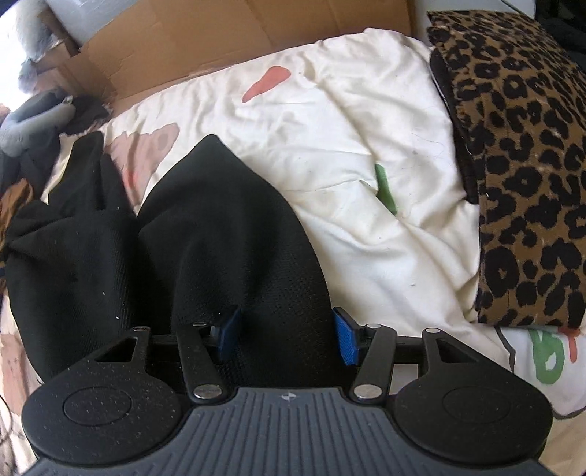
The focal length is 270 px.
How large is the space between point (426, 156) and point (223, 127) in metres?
0.224

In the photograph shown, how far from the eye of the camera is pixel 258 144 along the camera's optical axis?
258 millimetres

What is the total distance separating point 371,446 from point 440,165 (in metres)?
0.196

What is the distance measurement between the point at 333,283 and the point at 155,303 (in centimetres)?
12.1

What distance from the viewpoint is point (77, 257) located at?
0.606 feet

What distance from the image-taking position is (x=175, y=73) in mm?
473

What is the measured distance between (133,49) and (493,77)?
0.670 m

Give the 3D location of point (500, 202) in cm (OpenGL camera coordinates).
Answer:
(13.5, 3.0, -13.5)

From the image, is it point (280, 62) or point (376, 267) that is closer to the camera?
point (376, 267)

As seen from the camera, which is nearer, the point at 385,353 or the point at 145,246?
the point at 385,353

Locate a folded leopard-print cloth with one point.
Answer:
(523,164)

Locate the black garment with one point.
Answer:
(219,238)

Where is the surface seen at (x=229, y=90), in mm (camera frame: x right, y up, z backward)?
(-86, 223, -334)

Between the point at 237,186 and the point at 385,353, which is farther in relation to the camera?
the point at 237,186

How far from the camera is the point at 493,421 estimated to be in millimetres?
38

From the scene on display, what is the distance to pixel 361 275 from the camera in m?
0.165

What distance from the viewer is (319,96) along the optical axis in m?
0.255

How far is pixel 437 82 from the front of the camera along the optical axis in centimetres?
19.9

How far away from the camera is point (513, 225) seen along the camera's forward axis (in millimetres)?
129
